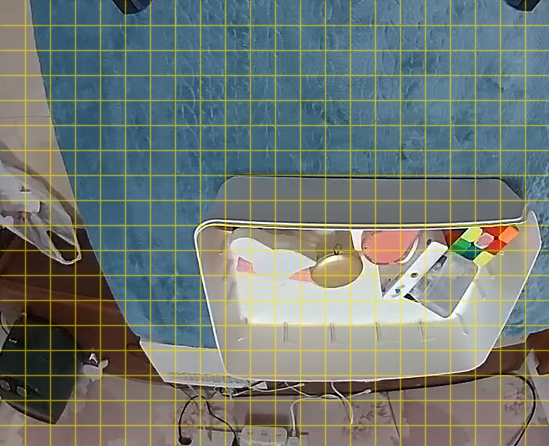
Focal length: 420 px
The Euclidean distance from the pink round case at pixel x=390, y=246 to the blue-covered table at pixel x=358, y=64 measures 17 cm.
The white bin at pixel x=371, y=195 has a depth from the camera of 36 cm.
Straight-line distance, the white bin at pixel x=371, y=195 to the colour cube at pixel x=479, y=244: 12 cm.
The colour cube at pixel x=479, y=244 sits 37 cm from the camera.
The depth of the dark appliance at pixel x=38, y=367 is 105 cm.
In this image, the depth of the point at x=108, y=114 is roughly 36 cm.
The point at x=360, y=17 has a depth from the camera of 29 cm.
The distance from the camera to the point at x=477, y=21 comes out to 28 cm.
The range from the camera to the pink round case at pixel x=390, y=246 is 38 cm.
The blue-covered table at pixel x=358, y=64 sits 32 cm from the camera.
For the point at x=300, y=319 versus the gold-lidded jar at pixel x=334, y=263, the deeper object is the point at x=300, y=319.
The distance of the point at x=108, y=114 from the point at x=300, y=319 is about 33 cm.
